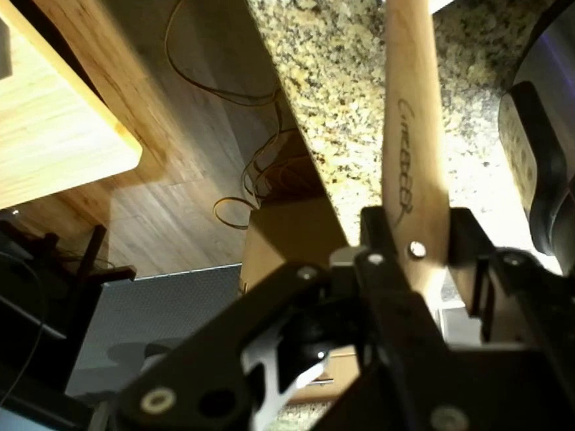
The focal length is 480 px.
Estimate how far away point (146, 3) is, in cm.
131.2
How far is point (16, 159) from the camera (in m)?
0.498
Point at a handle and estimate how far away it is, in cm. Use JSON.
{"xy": [417, 205], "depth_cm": 15.9}
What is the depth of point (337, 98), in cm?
48.0
